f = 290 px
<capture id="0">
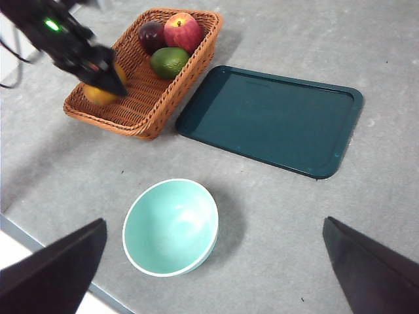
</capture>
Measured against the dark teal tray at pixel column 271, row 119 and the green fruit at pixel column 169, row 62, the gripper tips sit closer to the dark teal tray.
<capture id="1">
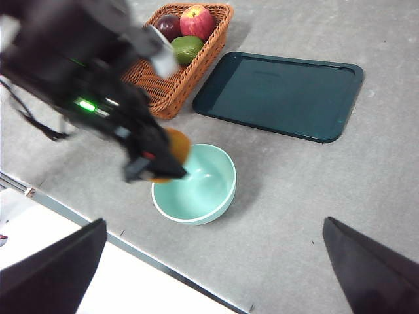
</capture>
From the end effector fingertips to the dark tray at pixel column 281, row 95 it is 42 centimeters.
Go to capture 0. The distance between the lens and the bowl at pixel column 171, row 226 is 41 centimeters.
